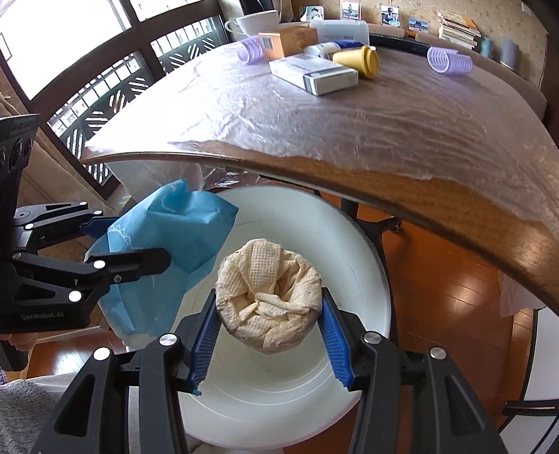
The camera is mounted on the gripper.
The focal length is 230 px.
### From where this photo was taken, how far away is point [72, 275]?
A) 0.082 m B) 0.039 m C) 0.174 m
A) 0.082 m

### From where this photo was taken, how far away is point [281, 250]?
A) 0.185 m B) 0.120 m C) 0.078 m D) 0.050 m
B) 0.120 m

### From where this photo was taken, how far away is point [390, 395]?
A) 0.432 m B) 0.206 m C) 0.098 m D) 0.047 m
D) 0.047 m

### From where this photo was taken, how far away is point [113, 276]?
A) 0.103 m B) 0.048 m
A) 0.103 m

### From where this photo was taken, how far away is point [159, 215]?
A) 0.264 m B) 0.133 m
B) 0.133 m

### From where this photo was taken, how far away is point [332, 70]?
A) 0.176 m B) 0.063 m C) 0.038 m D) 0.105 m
A) 0.176 m

